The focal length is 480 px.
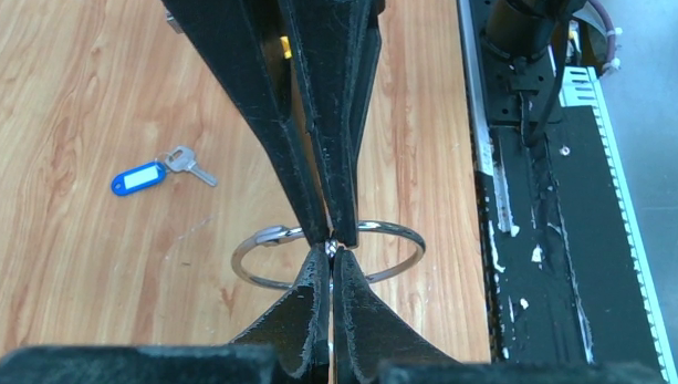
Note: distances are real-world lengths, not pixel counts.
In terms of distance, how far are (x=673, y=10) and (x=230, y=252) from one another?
0.531 m

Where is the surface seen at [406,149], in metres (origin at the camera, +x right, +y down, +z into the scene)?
(0.061, -0.038, 0.437)

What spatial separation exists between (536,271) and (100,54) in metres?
0.458

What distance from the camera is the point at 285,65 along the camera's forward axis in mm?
124

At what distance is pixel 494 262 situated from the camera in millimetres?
391

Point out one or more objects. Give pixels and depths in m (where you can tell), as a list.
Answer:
- keyring (381, 269)
- blue tag (136, 177): 0.411 m
- keys (189, 162): 0.422 m

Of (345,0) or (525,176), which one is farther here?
(525,176)

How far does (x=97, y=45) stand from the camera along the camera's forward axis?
1.585 ft

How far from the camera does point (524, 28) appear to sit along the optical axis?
0.438 metres

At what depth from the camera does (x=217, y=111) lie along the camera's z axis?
45.1 cm

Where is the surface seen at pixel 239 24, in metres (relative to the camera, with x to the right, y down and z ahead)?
(-0.023, -0.038, 0.109)

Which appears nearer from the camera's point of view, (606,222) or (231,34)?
(231,34)

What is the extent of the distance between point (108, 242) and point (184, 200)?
0.226ft

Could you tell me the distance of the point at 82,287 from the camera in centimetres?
37.4

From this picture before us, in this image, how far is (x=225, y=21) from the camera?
10.8 cm

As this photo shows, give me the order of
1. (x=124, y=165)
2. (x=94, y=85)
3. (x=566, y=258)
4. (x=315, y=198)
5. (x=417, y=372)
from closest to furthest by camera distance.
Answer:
(x=417, y=372), (x=315, y=198), (x=566, y=258), (x=124, y=165), (x=94, y=85)

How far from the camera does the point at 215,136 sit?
43.9 cm

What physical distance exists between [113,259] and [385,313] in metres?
0.349
